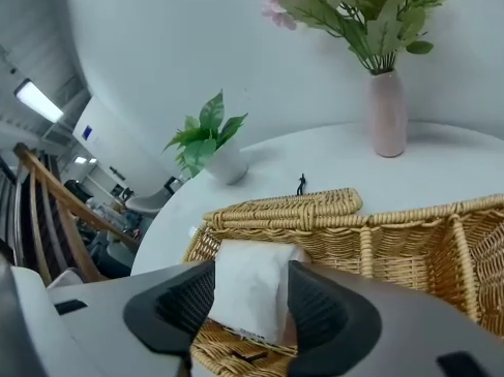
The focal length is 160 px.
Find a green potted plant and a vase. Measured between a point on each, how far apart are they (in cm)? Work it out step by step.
Green potted plant: pixel (208, 147), depth ≈ 26.7 cm
Vase: pixel (227, 165), depth ≈ 35.1 cm
Gap in the image plane ≈ 3.2 cm
Depth gap = 35.1 − 26.7 = 8.4 cm
Distance = √(gap in the image plane² + depth gap²) = √(3.2² + 8.4²) = 9.0 cm
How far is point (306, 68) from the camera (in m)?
0.26
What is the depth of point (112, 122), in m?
1.76
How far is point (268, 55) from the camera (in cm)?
27.9
